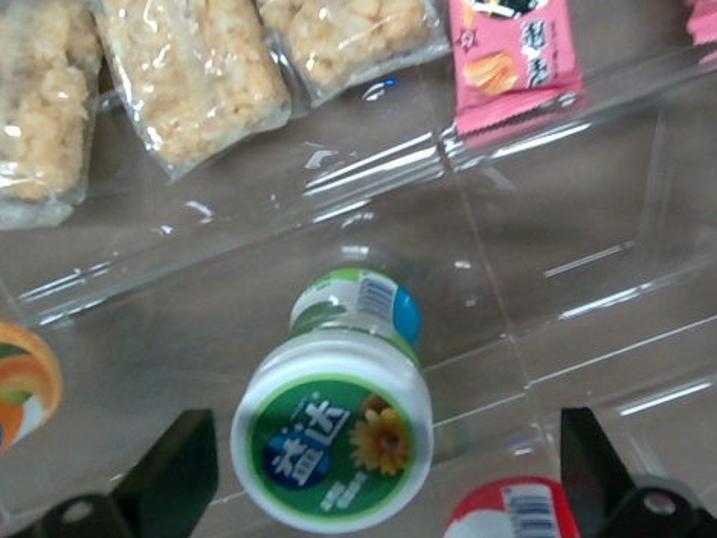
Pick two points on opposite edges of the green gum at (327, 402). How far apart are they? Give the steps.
True span ≈ 5.2 cm
Opposite edges: (235, 412), (430, 393)
Span in pixels = √((430 − 235)² + (412 − 393)²) = 196 px
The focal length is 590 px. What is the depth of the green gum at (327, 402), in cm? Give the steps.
Depth = focal length × true span / span in pixels = 590 × 5.2 / 196 = 15.7 cm
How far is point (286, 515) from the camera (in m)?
0.161
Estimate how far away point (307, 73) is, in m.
0.253
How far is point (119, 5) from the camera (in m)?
0.269
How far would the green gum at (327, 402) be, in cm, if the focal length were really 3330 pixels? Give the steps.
Depth = focal length × true span / span in pixels = 3330 × 5.2 / 196 = 88.3 cm
